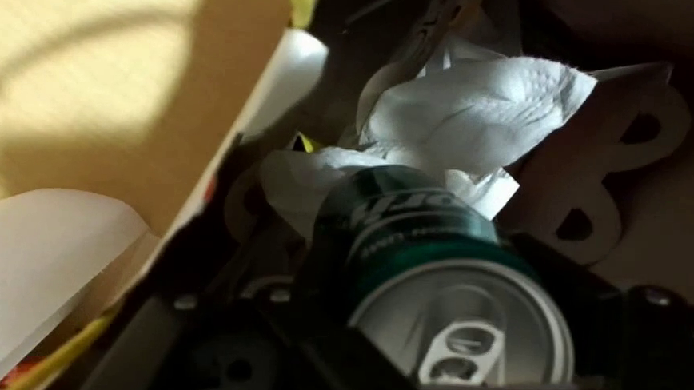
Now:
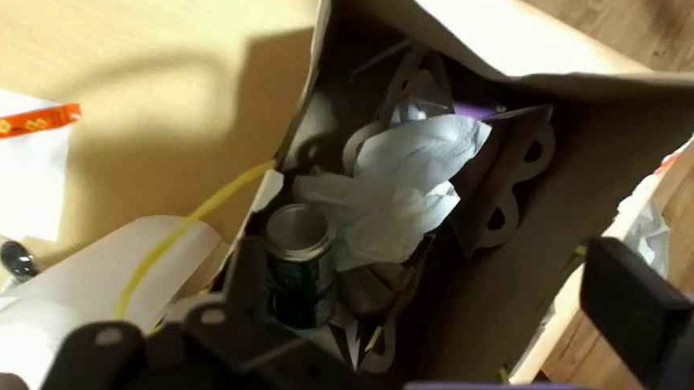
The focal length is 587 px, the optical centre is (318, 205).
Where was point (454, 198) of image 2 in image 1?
[508, 189]
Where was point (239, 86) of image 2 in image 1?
[196, 24]
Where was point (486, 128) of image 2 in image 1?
[587, 81]
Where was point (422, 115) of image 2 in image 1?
[473, 62]
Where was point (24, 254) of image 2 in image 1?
out of view
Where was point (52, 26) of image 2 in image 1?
out of view
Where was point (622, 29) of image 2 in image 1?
hidden
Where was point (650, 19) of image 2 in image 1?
hidden
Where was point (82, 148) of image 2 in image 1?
out of view
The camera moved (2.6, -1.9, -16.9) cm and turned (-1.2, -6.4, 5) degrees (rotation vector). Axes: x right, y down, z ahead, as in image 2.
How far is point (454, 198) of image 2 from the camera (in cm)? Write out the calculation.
Match in image 1: (508, 189)
Lens distortion: small
Without the rotation = (508, 189) rotated by (1.2, 6.4, -5) degrees = (581, 156)
Parallax in x = 581 - 454 = 127 px
Pixels from centre = 581 - 318 = 263 px
Depth = (focal length · move right - pixels from centre · move ahead) / parallax = (587 · 2.6 - 263 · (-16.9)) / 127 = (1526.2 - (-4444.7)) / 127 = 5970.9 / 127 = 47.0 cm
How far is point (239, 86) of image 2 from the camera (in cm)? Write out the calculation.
Match in image 1: (196, 24)
Lens distortion: small
Without the rotation = (196, 24) rotated by (1.2, 6.4, -5) degrees = (247, 22)
Parallax in y = 22 - 86 = -64 px
Pixels from centre = 22 - 205 = -183 px
Depth = (focal length · move down - pixels from centre · move ahead) / parallax = (587 · (-1.9) - (-183) · (-16.9)) / (-64) = (-1115.3 - 3092.7) / (-64) = -4208 / (-64) = 65.8 cm
